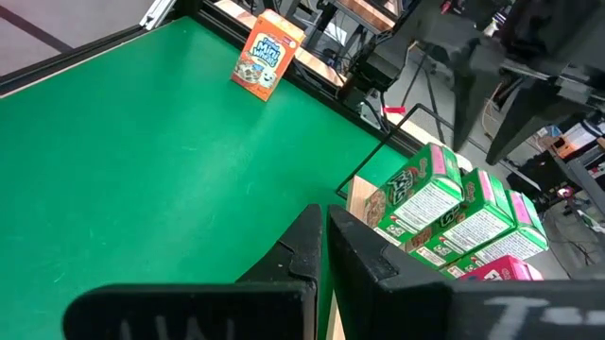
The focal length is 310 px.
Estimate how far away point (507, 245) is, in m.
0.334
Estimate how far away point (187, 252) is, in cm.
30.4
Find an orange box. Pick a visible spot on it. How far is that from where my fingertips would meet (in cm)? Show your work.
Where the fingertips would meet: pixel (331, 224), depth ~ 10.9 cm
Orange box: pixel (276, 37), depth ~ 46.6 cm
Ahead = object depth - fingertip depth = 46.6 - 10.9 = 35.7 cm
Right of the fingertips ~ -4.8 cm
Down from the fingertips ~ -22.1 cm
Total distance = sqrt(ahead**2 + right**2 + down**2) = sqrt(35.7**2 + (-4.8)**2 + (-22.1)**2) = 42.3 cm
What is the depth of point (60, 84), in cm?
35.4
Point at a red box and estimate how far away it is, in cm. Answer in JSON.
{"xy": [507, 268], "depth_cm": 26.8}
